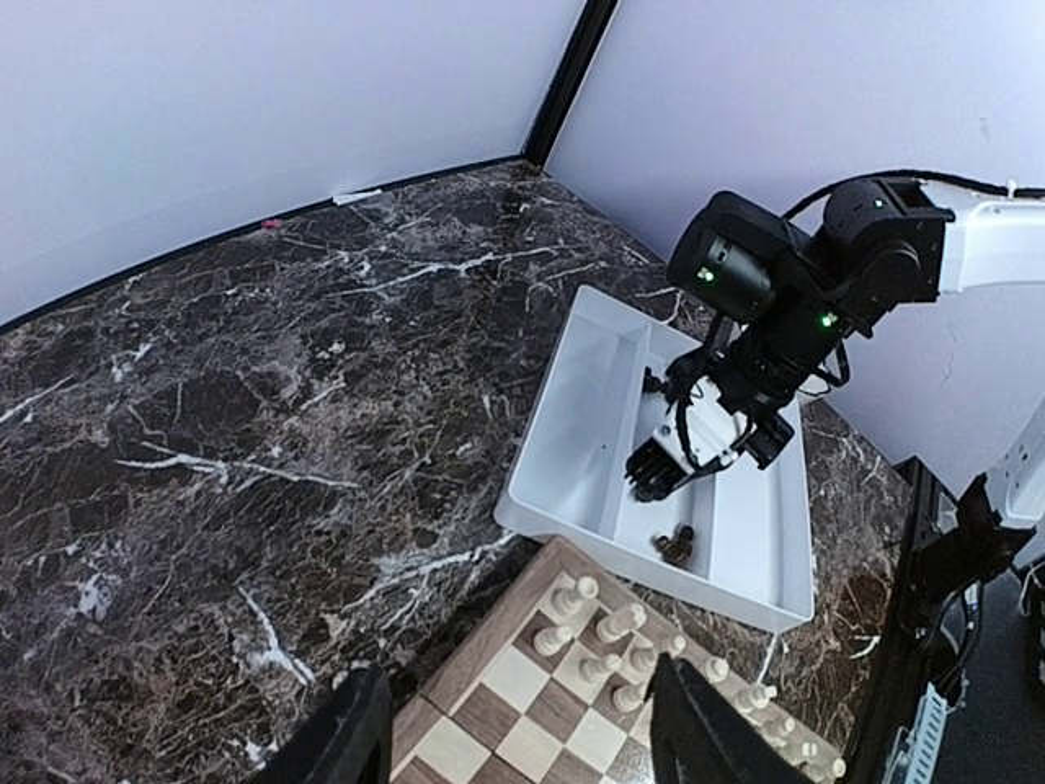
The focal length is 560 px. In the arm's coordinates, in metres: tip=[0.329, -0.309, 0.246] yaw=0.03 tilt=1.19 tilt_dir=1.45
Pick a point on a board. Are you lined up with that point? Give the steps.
Board: pixel (510, 714)
Going straight down, the gripper lands at: (375, 766)
Error right in the image ≈ 0.069 m
Error up in the image ≈ 0.034 m
Image right, in the arm's axes = (cos(yaw), sin(yaw)) = (cos(0.03), sin(0.03)) = (1.000, 0.030)
Image up, in the arm's axes = (-sin(yaw), cos(yaw)) = (-0.030, 1.000)
Move = error right * image right + error up * image up = 0.069 * (1.000, 0.030) + 0.034 * (-0.030, 1.000) = (0.068, 0.036) m
New position = tip + move = (0.329, -0.309) + (0.068, 0.036) = (0.397, -0.273) m
Distance to move = sqrt(0.068^2 + 0.036^2) = 0.077 m
Lined up (within 0.02 m)? 0.077 >= 0.02, so no
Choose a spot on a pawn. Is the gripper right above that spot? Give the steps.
Pawn: pixel (596, 670)
Going straight down, the gripper lands at: (375, 766)
Error right in the image ≈ 0.119 m
Error up in the image ≈ 0.060 m
Image right, in the arm's axes = (cos(yaw), sin(yaw)) = (cos(0.03), sin(0.03)) = (1.000, 0.030)
Image up, in the arm's axes = (-sin(yaw), cos(yaw)) = (-0.030, 1.000)
Move = error right * image right + error up * image up = 0.119 * (1.000, 0.030) + 0.060 * (-0.030, 1.000) = (0.117, 0.064) m
New position = tip + move = (0.329, -0.309) + (0.117, 0.064) = (0.446, -0.245) m
Distance to move = sqrt(0.117^2 + 0.064^2) = 0.133 m
Lined up (within 0.02 m)? 0.133 >= 0.02, so no
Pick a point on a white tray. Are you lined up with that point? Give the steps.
White tray: pixel (748, 572)
Going straight down, the gripper lands at: (375, 766)
Error right in the image ≈ 0.287 m
Error up in the image ≈ 0.154 m
Image right, in the arm's axes = (cos(yaw), sin(yaw)) = (cos(0.03), sin(0.03)) = (1.000, 0.030)
Image up, in the arm's axes = (-sin(yaw), cos(yaw)) = (-0.030, 1.000)
Move = error right * image right + error up * image up = 0.287 * (1.000, 0.030) + 0.154 * (-0.030, 1.000) = (0.282, 0.163) m
New position = tip + move = (0.329, -0.309) + (0.282, 0.163) = (0.611, -0.146) m
Distance to move = sqrt(0.282^2 + 0.163^2) = 0.326 m
Lined up (within 0.02 m)? 0.326 >= 0.02, so no
